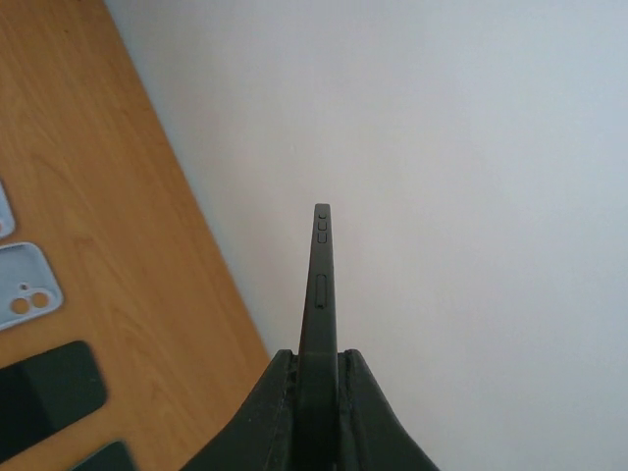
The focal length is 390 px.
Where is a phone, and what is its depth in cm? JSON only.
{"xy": [53, 388], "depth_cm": 35.2}
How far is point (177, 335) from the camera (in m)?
0.490
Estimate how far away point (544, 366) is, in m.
0.442
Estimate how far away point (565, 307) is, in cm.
41.9
